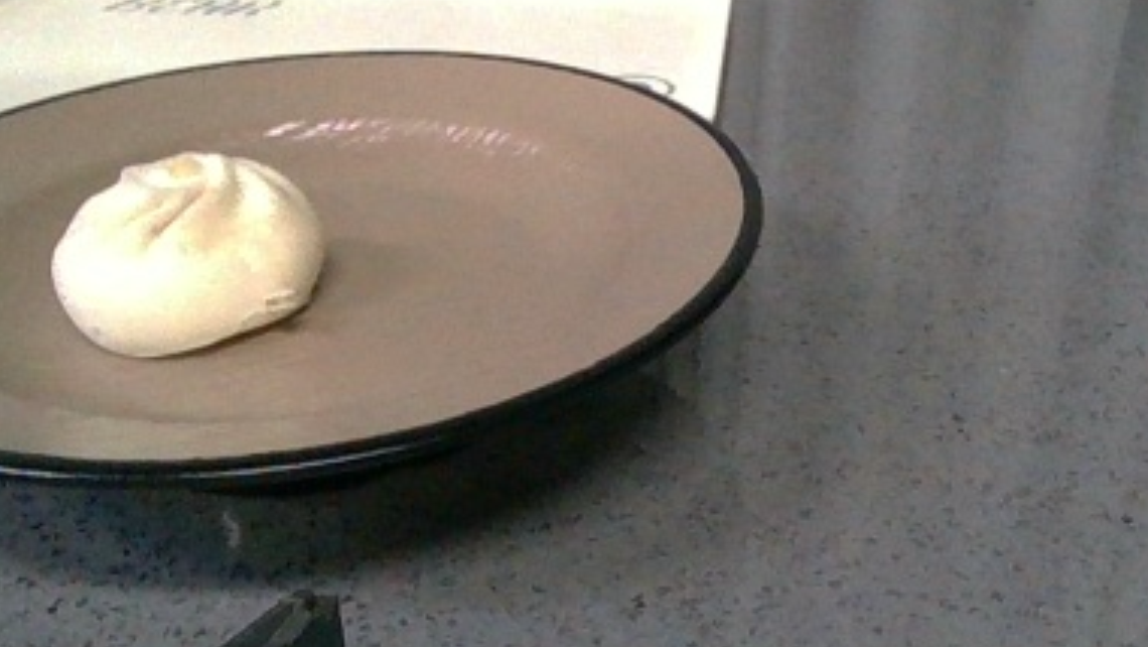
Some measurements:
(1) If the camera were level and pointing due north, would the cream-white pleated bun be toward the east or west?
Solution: west
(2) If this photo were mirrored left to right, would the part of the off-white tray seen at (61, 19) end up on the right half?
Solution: yes
